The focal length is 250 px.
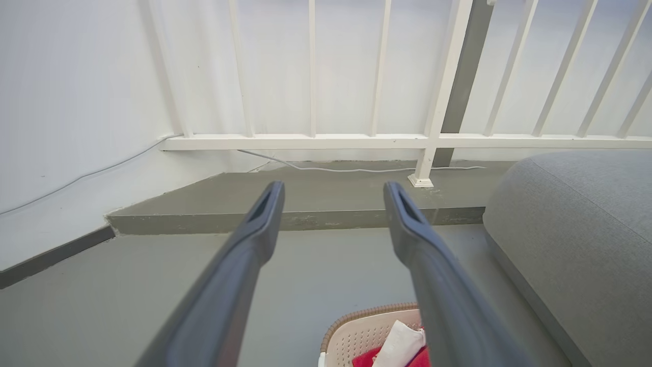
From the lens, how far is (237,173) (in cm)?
94.3

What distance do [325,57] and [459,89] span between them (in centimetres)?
51.6

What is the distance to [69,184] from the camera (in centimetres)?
61.8

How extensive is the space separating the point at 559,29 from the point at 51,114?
5.197ft

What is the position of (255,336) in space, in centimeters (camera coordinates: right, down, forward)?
(-14.9, 34.4, 51.5)

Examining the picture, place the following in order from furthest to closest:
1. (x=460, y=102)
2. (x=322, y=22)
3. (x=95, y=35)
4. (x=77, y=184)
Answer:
(x=460, y=102), (x=322, y=22), (x=77, y=184), (x=95, y=35)

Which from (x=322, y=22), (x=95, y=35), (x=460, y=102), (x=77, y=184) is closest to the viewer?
(x=95, y=35)

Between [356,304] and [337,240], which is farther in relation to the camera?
[337,240]

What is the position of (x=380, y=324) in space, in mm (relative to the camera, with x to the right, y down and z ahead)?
(97, 266, 433)

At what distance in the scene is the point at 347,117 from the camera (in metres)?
1.016

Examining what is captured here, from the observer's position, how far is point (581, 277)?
1.319 feet

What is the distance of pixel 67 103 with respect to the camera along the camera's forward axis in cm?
55.6

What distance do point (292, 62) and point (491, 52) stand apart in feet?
2.428

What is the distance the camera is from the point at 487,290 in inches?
24.09

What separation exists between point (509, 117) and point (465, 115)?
199 millimetres

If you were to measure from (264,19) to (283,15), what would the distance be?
0.214ft

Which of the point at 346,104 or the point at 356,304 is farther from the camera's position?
the point at 346,104

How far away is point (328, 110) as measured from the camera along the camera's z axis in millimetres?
997

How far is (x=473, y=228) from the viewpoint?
0.807 m

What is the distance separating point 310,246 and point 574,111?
1.285 metres

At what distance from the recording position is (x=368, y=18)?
83.8 centimetres

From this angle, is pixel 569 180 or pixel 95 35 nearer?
pixel 569 180

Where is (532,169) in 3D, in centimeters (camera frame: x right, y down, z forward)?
(46.3, -1.0, 54.2)
